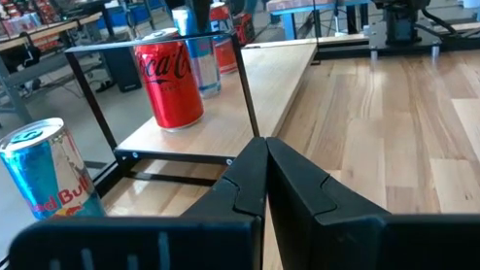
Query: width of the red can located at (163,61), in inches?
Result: 2.4
